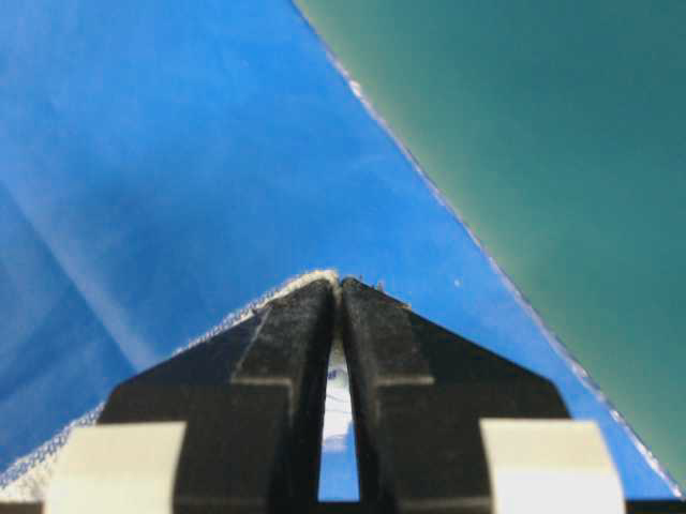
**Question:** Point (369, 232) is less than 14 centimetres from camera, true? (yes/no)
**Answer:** no

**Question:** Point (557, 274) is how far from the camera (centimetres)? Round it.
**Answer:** 34

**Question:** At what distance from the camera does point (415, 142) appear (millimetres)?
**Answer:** 352

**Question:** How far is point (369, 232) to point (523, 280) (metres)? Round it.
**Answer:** 0.08

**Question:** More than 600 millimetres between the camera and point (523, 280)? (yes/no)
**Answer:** no

